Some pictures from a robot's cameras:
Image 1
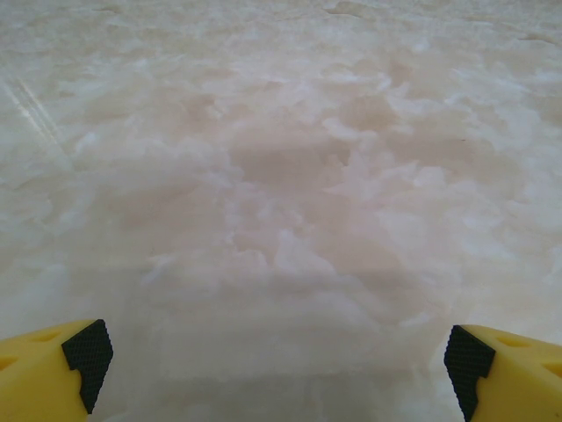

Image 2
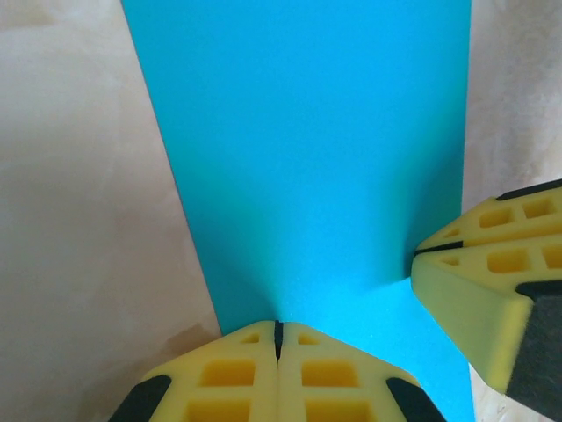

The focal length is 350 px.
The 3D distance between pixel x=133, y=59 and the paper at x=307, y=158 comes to 47 mm.
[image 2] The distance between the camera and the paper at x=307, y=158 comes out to 91 mm.
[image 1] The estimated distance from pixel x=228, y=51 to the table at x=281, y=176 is 137 mm.
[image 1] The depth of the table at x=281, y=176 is 196 mm.
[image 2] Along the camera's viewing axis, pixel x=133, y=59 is 63 mm out.
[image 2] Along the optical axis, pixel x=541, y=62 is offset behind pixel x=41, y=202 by 95 mm.
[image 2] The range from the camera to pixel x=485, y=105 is 135 mm.
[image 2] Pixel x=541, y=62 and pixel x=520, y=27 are 27 mm apart.
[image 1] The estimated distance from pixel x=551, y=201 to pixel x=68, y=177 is 269 mm.
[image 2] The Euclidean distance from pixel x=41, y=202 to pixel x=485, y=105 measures 150 mm.
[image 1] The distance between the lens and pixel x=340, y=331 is 146 mm.
